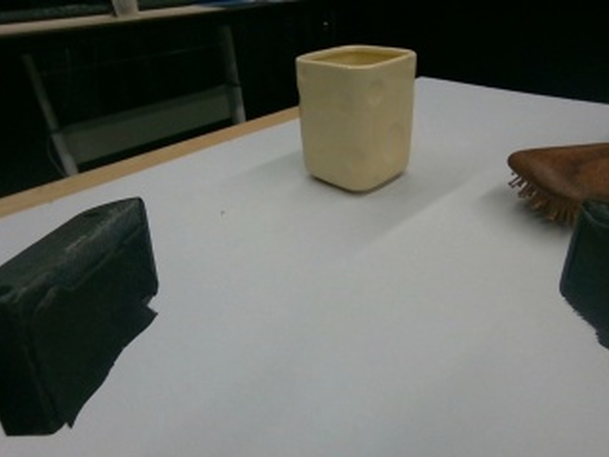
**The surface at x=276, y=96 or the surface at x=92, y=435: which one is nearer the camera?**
Of the surface at x=276, y=96 and the surface at x=92, y=435, the lower depth value goes to the surface at x=92, y=435.

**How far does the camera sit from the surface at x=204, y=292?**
In camera coordinates, the surface at x=204, y=292 has a depth of 27.2 centimeters.

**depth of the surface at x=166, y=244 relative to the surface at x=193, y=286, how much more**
The surface at x=166, y=244 is more remote from the camera than the surface at x=193, y=286 by 4.6 centimeters.

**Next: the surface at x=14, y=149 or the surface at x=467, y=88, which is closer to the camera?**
From the camera's viewpoint, the closer of the surface at x=14, y=149 and the surface at x=467, y=88 is the surface at x=467, y=88.

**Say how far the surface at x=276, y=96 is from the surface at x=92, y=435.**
A straight line from the surface at x=276, y=96 to the surface at x=92, y=435 would be 248.7 centimeters long.

